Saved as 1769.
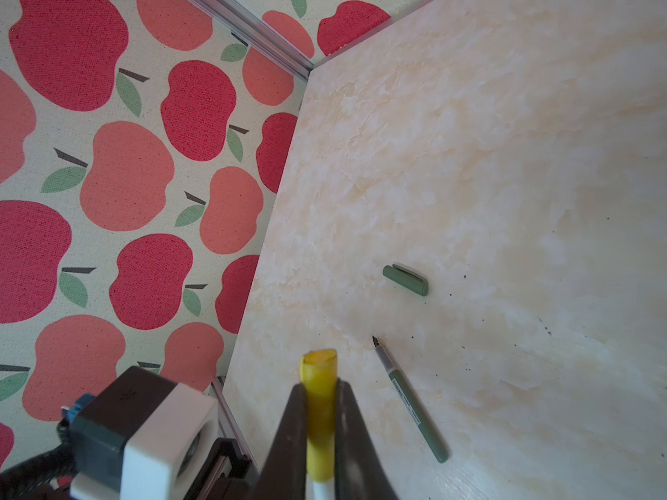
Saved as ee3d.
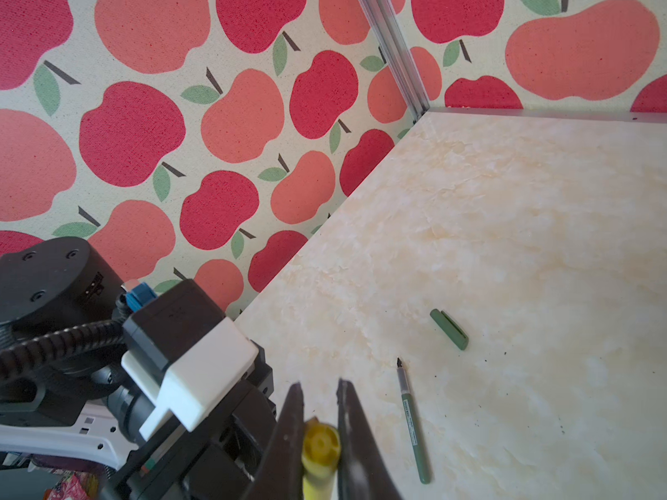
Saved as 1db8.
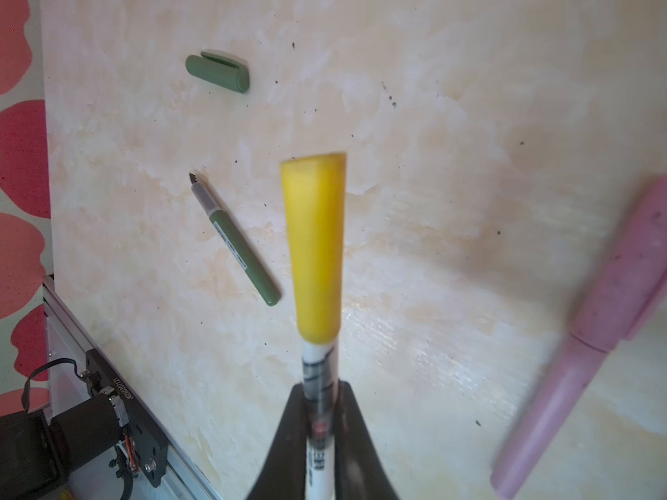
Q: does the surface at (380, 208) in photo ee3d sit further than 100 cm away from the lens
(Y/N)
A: N
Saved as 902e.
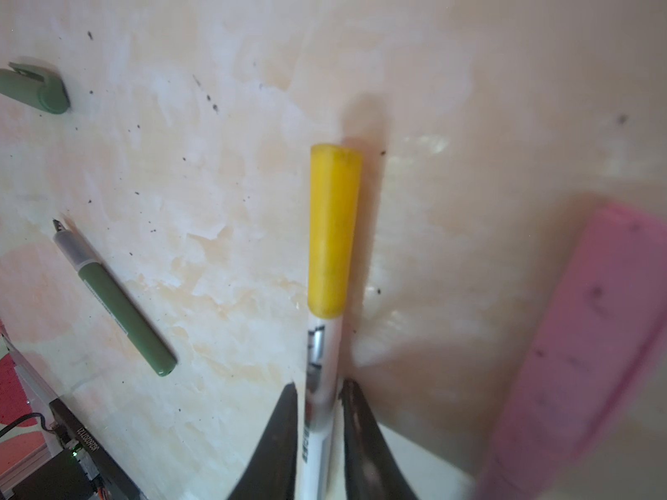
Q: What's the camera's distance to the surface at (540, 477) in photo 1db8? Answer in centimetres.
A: The surface at (540, 477) in photo 1db8 appears at a camera distance of 13.4 cm.
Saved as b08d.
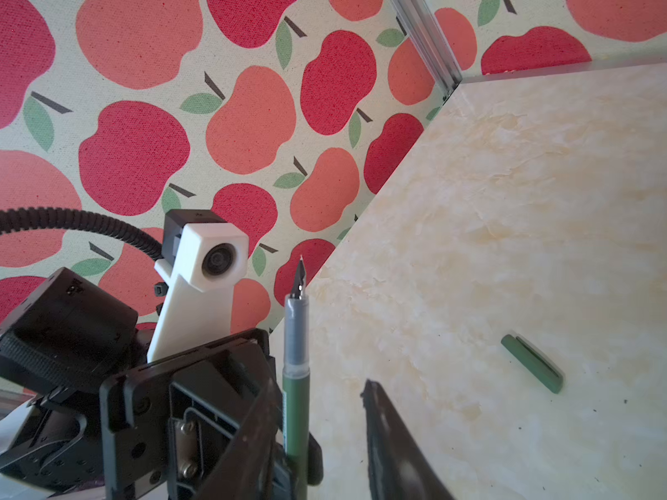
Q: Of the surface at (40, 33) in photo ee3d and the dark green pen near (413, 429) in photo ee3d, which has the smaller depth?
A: In the depth comparison of the surface at (40, 33) in photo ee3d and the dark green pen near (413, 429) in photo ee3d, the closer one is the dark green pen near (413, 429) in photo ee3d.
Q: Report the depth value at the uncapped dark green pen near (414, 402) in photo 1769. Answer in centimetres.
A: The distance from the camera to the uncapped dark green pen near (414, 402) in photo 1769 is 28.5 cm.
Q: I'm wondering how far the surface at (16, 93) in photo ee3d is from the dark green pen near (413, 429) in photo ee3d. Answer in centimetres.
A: The distance of the dark green pen near (413, 429) in photo ee3d from the surface at (16, 93) in photo ee3d is about 71.4 cm.
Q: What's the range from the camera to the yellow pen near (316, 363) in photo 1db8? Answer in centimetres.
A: From the lens, the yellow pen near (316, 363) in photo 1db8 is about 7.1 cm away.
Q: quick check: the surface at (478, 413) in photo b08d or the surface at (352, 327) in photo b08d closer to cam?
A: From the camera's viewpoint, the closer of the surface at (478, 413) in photo b08d and the surface at (352, 327) in photo b08d is the surface at (478, 413) in photo b08d.
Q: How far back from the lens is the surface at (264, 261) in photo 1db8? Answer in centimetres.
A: The camera's distance to the surface at (264, 261) in photo 1db8 comes out to 20.0 cm.
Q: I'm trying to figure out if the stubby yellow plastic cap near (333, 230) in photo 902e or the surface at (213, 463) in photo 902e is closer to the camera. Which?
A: Comparing the stubby yellow plastic cap near (333, 230) in photo 902e and the surface at (213, 463) in photo 902e, the smaller distance from the camera belongs to the stubby yellow plastic cap near (333, 230) in photo 902e.
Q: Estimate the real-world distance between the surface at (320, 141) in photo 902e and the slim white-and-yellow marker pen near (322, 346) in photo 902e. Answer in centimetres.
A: Measured point to point, the surface at (320, 141) in photo 902e and the slim white-and-yellow marker pen near (322, 346) in photo 902e are 5.4 cm apart.
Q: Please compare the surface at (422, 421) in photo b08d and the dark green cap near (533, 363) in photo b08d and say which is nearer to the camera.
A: Of the surface at (422, 421) in photo b08d and the dark green cap near (533, 363) in photo b08d, the camera is closer to the dark green cap near (533, 363) in photo b08d.
